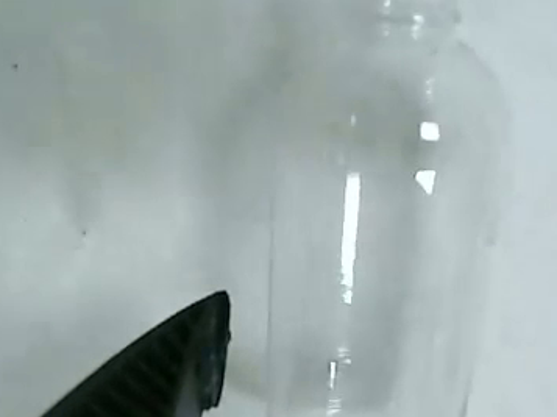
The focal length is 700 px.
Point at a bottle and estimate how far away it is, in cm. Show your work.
Location: (389, 153)
Edge pixels: (271, 232), (487, 251)
Size in pixels = sqrt((487 - 271)^2 + (251 - 232)^2) = 217 px
Real size ≈ 5.0 cm
Distance from the camera = focal length * real size / size in pixels = 700 * 5.0 / 217 = 16.1 cm
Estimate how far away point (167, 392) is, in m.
0.108
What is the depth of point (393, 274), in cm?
16.4
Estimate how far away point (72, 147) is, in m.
0.149
